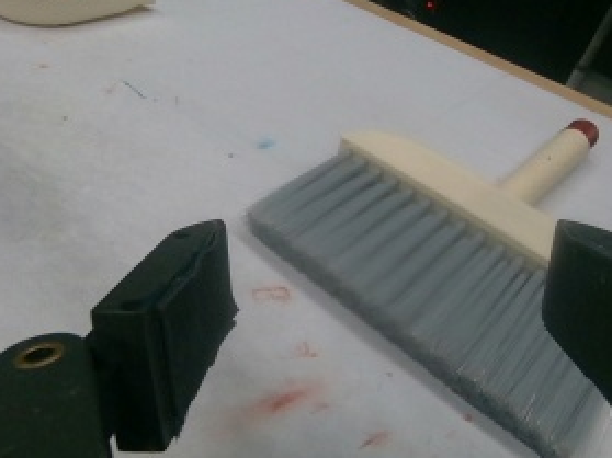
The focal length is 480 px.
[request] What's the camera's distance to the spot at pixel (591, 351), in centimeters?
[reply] about 8.0 centimeters
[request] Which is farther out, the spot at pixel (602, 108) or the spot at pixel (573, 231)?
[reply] the spot at pixel (602, 108)
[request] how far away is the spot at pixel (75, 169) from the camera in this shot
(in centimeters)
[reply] about 22.3 centimeters
